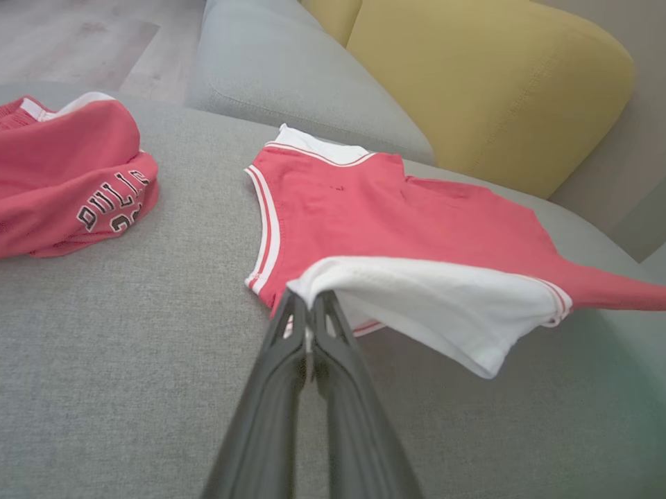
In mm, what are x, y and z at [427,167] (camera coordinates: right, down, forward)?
(150, -132, 563)

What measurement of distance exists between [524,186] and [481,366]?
0.84 metres

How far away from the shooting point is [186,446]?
0.550 ft

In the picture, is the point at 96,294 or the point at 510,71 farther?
the point at 510,71

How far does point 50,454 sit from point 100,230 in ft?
0.44

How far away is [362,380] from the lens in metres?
0.07

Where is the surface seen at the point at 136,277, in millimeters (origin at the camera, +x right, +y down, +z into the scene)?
(-129, 18, 213)

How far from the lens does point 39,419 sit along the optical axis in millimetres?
147

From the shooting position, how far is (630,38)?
805mm

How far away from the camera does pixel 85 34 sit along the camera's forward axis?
1.48 meters

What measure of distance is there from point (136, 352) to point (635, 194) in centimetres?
98.8

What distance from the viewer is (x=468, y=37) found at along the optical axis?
0.85 meters

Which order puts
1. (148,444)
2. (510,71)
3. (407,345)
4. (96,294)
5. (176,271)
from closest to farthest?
(148,444) → (96,294) → (176,271) → (407,345) → (510,71)

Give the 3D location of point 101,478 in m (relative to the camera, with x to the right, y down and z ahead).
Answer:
(-0.111, 0.110, 0.146)

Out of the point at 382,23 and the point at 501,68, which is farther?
the point at 382,23

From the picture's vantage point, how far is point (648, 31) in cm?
77.2

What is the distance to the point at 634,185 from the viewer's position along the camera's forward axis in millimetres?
773

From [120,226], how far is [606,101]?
3.086 feet

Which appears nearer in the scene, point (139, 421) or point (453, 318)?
point (453, 318)

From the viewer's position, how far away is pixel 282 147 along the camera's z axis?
0.39m

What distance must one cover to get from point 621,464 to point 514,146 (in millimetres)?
651

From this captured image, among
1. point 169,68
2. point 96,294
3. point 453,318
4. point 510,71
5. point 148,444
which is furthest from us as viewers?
point 169,68

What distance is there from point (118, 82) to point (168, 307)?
1418 millimetres
